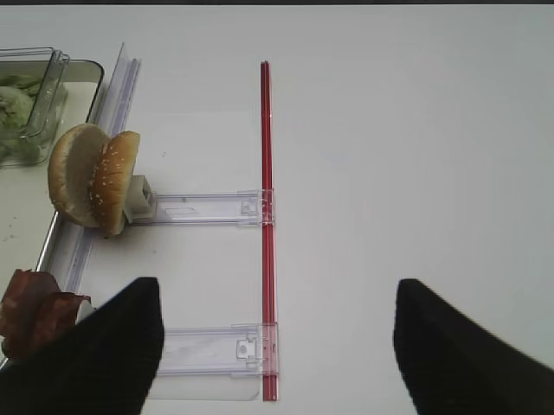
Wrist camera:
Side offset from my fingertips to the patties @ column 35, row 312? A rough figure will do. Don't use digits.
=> one hundred sixty-three millimetres to the left
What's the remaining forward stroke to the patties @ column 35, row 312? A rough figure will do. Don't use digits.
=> one hundred forty millimetres
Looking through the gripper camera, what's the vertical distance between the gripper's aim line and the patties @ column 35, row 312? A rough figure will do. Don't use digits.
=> one hundred five millimetres down
